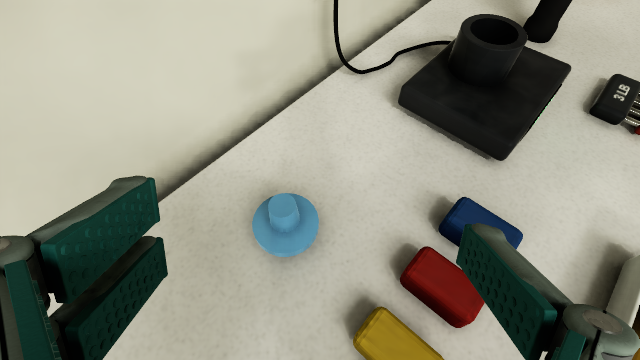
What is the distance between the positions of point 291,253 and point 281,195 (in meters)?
0.058

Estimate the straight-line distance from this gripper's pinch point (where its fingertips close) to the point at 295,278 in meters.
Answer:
0.217

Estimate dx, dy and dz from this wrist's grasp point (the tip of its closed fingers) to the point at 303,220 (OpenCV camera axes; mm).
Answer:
(-13, 18, 193)

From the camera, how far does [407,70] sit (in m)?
0.515

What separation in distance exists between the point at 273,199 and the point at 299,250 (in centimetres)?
5.7

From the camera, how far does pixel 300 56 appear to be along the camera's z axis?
45.9cm

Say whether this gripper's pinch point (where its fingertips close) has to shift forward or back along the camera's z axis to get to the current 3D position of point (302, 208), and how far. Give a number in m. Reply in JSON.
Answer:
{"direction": "forward", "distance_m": 0.201}

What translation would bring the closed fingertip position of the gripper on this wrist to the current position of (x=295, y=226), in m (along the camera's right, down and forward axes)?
(-0.021, 0.023, 0.185)

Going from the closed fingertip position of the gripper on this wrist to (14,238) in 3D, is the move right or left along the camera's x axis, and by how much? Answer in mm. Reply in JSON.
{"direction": "left", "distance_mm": 71}

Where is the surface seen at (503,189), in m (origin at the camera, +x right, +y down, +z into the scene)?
(0.223, 0.012, 0.390)

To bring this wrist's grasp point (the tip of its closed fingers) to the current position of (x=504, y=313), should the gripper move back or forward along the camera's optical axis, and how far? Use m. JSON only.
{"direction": "back", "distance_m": 0.030}

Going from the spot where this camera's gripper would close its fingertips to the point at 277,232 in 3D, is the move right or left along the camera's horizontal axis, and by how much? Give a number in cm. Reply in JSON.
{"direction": "left", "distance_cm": 3.8}

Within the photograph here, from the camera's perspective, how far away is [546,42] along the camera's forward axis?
555 mm

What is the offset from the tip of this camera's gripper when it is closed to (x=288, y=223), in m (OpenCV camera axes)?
(-0.026, 0.019, 0.173)

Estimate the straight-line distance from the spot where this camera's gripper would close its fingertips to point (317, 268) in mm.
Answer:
218

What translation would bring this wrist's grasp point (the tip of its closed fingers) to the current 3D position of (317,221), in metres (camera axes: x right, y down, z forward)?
(0.001, 0.020, 0.197)

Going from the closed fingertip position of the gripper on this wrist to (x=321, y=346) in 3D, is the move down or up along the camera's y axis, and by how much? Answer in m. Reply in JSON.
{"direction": "down", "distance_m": 0.131}

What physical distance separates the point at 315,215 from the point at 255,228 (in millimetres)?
62

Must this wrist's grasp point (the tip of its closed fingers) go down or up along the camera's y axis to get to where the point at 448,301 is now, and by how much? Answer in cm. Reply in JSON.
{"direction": "down", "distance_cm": 8.4}

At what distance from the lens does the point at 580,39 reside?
0.559 m
